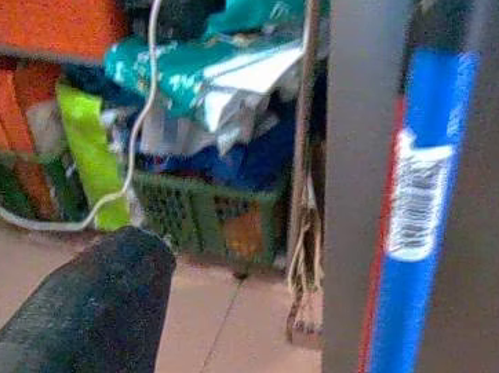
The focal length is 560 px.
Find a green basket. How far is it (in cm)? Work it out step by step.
Location: (233, 225)
Edges: (146, 217), (284, 221)
Size in the image = √((284 - 146)² + (221 - 217)²) = 138 px
Real size ≈ 26.6 cm
Depth = focal length · real size / size in the image = 560 · 26.6 / 138 = 107.9 cm
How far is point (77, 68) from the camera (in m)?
0.963
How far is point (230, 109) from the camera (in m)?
0.769
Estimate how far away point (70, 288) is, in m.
0.074
